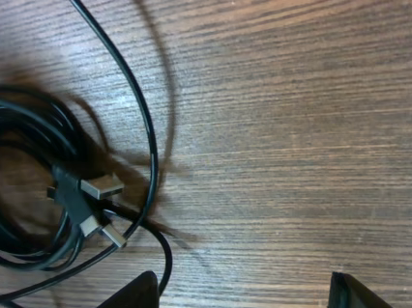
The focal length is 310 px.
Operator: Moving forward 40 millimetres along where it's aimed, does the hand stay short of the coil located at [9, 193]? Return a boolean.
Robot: True
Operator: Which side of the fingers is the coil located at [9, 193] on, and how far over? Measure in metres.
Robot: 0.146 metres to the left
